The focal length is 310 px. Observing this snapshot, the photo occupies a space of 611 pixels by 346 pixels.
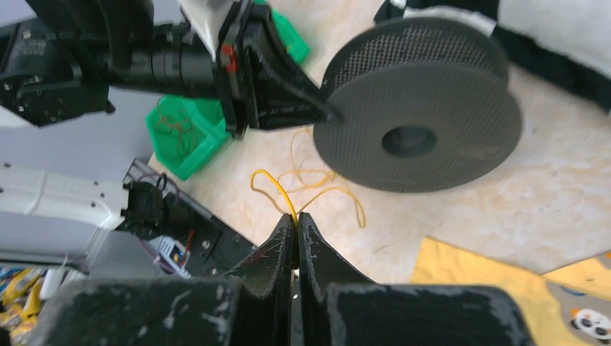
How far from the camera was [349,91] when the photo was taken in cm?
27.2

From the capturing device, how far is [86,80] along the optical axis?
0.245 metres

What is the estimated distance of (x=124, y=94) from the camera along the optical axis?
73.9 centimetres

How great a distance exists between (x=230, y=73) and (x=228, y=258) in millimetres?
393

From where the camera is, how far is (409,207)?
41.3 cm

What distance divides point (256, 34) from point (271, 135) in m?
0.364

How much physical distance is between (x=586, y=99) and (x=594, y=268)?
16.9 cm

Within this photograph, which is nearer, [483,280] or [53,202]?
[483,280]

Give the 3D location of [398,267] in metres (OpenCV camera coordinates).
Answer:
(0.119, 0.118, 0.399)

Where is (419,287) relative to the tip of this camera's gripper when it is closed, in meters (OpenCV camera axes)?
(0.016, -0.008, -0.116)

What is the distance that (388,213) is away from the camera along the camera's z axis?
0.425m

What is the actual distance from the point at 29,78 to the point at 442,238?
43.3 centimetres

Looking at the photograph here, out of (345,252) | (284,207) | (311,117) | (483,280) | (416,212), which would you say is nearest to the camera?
(311,117)

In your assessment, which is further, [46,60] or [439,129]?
[439,129]

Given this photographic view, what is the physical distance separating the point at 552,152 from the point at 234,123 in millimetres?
351

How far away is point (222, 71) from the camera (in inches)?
8.98

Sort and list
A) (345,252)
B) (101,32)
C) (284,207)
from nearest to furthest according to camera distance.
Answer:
1. (101,32)
2. (345,252)
3. (284,207)

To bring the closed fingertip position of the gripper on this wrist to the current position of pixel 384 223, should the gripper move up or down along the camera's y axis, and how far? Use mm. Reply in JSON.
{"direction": "down", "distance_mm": 45}

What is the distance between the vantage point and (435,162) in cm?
33.9

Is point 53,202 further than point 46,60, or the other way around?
point 53,202

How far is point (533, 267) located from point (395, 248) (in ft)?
0.485

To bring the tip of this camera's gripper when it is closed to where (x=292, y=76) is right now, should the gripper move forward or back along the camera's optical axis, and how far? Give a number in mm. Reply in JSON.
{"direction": "forward", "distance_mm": 116}

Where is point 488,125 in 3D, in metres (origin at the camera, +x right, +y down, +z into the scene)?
(0.166, -0.045, 0.281)

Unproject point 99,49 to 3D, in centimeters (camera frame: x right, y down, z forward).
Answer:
(-16.3, -9.9, 24.3)

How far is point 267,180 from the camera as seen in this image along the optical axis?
55.9cm

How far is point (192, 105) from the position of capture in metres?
0.602

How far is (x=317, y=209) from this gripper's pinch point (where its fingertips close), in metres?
0.339
